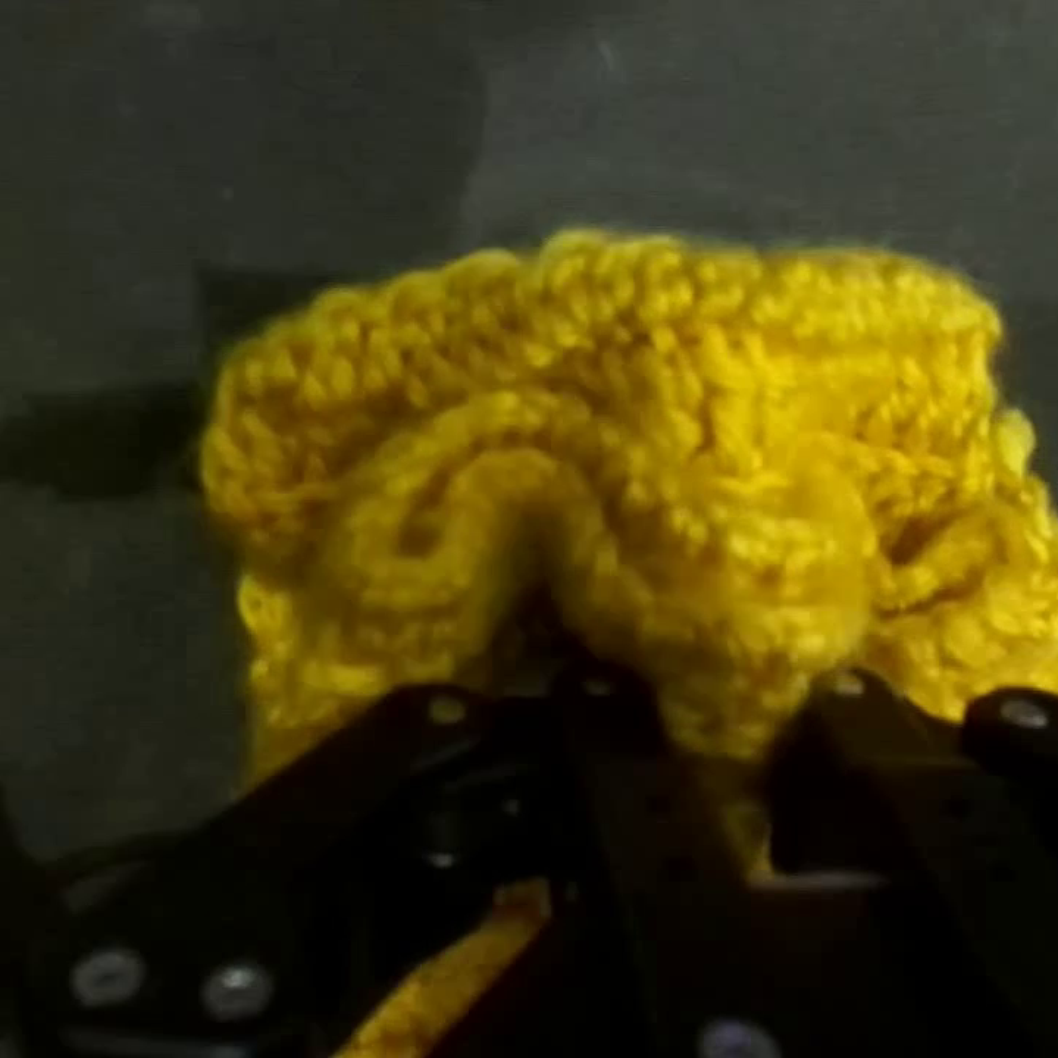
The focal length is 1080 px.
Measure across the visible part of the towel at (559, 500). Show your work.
True span ≈ 11.2 cm
Edges: (210, 514), (1040, 482)
Apparent span = √((1040 - 210)² + (514 - 482)²) = 831 px
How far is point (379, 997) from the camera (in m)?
0.107
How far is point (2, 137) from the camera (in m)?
0.129
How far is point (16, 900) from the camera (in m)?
0.188
